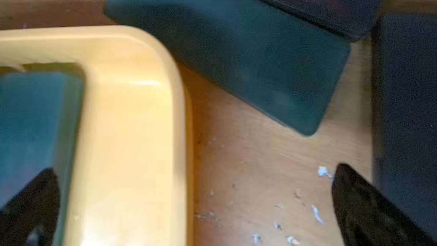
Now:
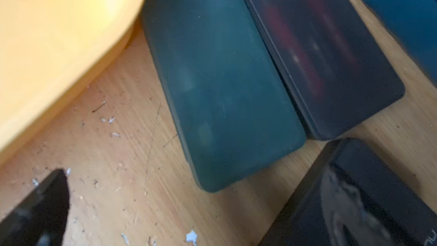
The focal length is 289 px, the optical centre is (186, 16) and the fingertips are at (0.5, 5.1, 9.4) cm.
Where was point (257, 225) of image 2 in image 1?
[367, 116]
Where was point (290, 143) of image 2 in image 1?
[341, 56]
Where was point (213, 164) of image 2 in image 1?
[301, 113]
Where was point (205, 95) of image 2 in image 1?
[261, 74]
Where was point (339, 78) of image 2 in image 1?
out of view
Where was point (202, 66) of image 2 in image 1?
[245, 57]
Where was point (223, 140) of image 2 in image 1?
[295, 92]
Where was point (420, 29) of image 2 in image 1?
out of view
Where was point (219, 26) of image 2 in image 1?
[234, 22]
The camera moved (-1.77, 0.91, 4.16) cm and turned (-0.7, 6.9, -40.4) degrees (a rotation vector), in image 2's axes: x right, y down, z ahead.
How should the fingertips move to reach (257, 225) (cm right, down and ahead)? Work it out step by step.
In image 1: (367, 116)
Lens distortion: small, but non-square pixels can throw off triangulation
Depth ≈ 17.0 cm
Right of the camera ≈ 4.1 cm
Down from the camera ≈ 11.5 cm
Offset = (right, down, depth) - fingertips = (4.1, 11.5, 17.0) - (0.5, 5.1, 9.4) = (3.6, 6.4, 7.6) cm
Would the fingertips close on that exact spot? no
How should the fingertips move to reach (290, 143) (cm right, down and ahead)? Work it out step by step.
In image 1: (341, 56)
Lens distortion: small
Corrected for the turn = (341, 56) rotated by (0.7, -6.9, 40.4) degrees = (244, 126)
Parallax in x = 244 - 290 = -46 px
Pixels from centre = 244 - 186 = 58 px
Depth = (focal length · move right - pixels from centre · move ahead) / parallax = (289 · (-1.77) - 58 · 4.16) / (-46) = (-511.53 - 241.28) / (-46) = -752.81 / (-46) = 16.4 cm
Right of the camera ≈ 5.8 cm
Down from the camera ≈ 6.7 cm
Offset = (right, down, depth) - fingertips = (5.8, 6.7, 16.4) - (0.5, 5.1, 9.4) = (5.3, 1.6, 7.0) cm
Would the fingertips close on that exact spot? no
